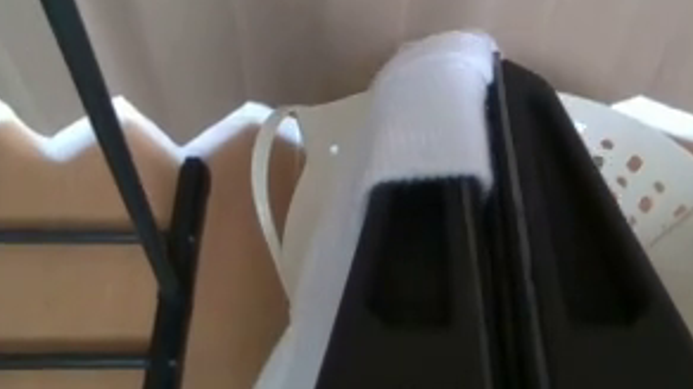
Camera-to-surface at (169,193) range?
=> 1109 millimetres
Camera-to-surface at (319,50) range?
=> 1018 millimetres
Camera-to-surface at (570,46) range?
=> 1014 millimetres
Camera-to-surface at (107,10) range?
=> 952 millimetres
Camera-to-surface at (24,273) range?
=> 1042 millimetres
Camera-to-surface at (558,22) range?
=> 969 millimetres
